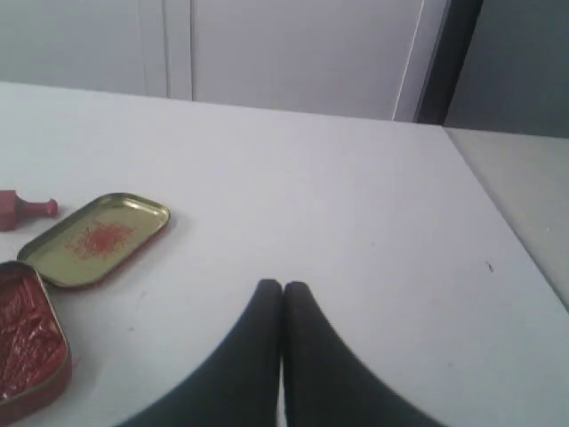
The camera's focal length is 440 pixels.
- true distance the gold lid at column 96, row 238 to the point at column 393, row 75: 747 mm
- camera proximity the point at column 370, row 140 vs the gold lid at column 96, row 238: The gold lid at column 96, row 238
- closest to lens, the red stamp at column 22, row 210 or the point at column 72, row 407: The point at column 72, row 407
